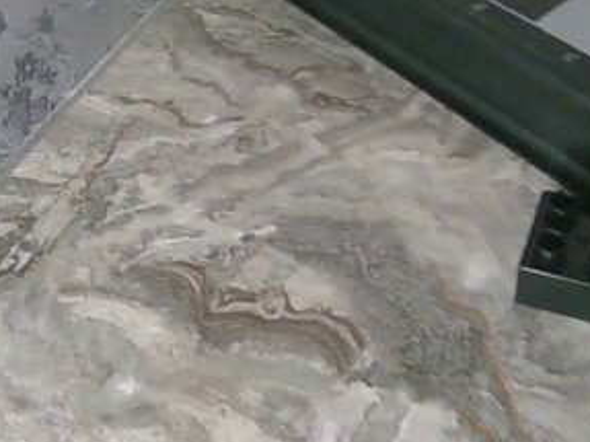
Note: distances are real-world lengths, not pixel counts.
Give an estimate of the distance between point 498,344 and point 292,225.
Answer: 8.1 cm.
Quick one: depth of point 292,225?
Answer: 27.7 cm.
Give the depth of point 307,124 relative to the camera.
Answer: 30.8 cm.
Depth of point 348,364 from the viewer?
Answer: 23.9 cm.
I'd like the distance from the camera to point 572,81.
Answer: 24.7 cm.
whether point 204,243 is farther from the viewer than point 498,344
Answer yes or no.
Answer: Yes.
